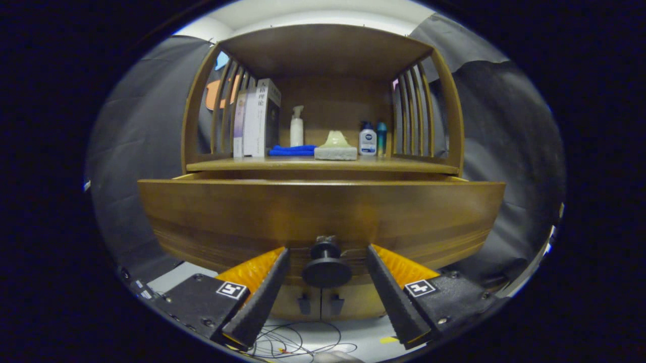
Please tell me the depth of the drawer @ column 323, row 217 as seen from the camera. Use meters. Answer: Roughly 0.139 m
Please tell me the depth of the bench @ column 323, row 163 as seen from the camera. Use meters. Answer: Roughly 0.240 m
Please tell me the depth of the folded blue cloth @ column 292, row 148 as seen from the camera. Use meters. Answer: Roughly 0.424 m
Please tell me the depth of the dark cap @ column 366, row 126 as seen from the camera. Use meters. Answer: Roughly 0.529 m
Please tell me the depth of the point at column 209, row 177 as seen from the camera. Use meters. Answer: Roughly 0.244 m
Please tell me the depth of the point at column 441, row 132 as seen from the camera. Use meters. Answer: Roughly 0.743 m
